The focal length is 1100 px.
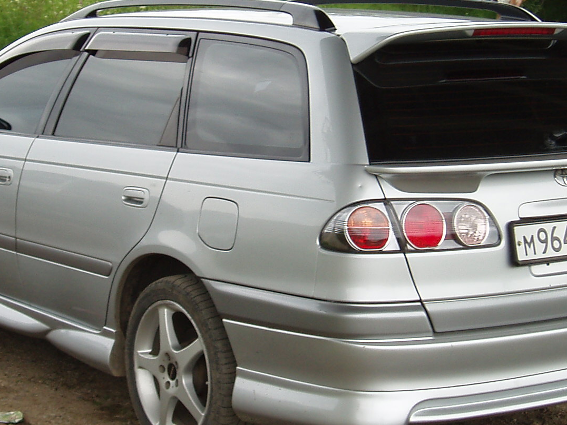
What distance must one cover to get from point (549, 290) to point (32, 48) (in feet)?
9.18

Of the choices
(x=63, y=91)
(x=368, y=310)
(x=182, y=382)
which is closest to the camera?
(x=368, y=310)

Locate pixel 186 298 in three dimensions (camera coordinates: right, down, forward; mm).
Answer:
(-345, 306, 3882)

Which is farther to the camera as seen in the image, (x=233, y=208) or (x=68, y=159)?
(x=68, y=159)

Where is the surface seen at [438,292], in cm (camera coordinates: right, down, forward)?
(48, 25, 344)

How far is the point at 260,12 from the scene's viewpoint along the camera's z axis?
4199 mm

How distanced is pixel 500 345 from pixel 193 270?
1.08 metres

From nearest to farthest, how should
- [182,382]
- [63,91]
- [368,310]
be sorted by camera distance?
[368,310]
[182,382]
[63,91]

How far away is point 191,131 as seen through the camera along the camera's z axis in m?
4.12

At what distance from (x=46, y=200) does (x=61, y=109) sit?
1.48 ft

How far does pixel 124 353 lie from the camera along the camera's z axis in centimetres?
433

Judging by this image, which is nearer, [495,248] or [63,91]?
[495,248]

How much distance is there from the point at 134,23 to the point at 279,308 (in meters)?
1.71

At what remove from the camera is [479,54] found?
3.86m

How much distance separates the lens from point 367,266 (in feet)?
11.1

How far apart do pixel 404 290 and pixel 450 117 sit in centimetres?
64

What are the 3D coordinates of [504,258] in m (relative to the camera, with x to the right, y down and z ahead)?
(0.70, 0.15, 3.53)

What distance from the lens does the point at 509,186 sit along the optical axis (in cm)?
355

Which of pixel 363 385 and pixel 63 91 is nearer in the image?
pixel 363 385

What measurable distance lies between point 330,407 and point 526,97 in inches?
51.1

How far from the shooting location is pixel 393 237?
11.2ft

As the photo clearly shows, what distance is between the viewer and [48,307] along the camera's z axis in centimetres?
468

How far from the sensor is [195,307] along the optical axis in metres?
3.85
